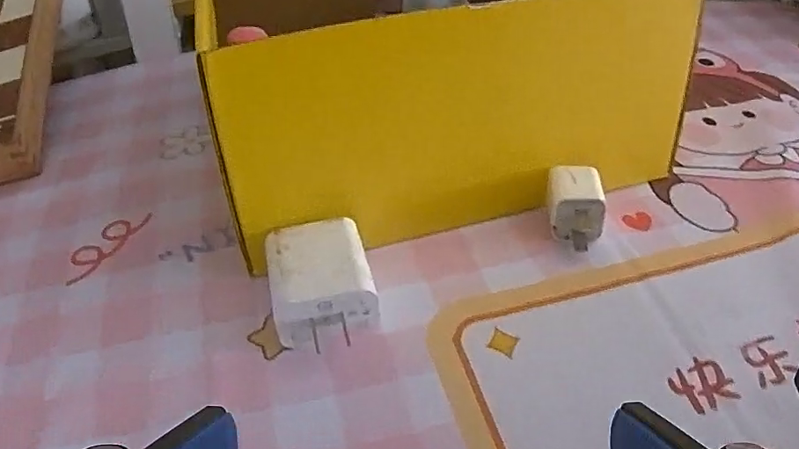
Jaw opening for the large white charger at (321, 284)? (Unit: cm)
4.3 centimetres

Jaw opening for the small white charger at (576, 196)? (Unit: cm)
2.9 centimetres

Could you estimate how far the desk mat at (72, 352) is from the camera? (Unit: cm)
27.3 centimetres

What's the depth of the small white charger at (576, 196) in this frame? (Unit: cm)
30.7 centimetres

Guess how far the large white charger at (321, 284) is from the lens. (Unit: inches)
10.5 inches

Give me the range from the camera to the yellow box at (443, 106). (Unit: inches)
11.1 inches

